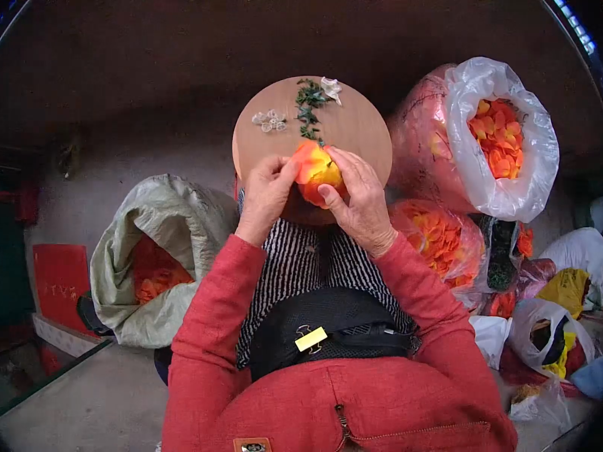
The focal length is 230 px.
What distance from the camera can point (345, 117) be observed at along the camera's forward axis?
1.268 feet

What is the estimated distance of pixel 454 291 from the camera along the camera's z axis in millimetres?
562

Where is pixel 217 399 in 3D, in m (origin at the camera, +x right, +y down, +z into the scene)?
(-0.088, 0.189, 0.187)

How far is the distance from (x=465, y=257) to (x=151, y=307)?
0.86m

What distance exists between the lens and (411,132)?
50.9 cm

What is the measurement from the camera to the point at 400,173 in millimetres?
639

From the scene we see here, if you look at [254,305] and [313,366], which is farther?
[254,305]

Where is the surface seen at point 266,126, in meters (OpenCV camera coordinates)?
(-0.058, -0.170, 0.369)

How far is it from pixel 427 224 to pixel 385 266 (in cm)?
41.2

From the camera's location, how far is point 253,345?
0.34 meters

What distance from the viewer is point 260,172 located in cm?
29.2

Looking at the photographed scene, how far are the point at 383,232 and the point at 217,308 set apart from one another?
0.762 ft

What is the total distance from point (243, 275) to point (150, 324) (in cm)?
39.0

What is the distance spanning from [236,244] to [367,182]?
7.10 inches

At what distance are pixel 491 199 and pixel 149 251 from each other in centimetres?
85.9

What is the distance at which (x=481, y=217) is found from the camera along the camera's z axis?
2.135 ft

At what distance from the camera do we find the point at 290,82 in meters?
0.38

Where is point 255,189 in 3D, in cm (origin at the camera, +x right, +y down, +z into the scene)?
(-5.7, -4.6, 28.2)

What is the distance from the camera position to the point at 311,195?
0.31 m
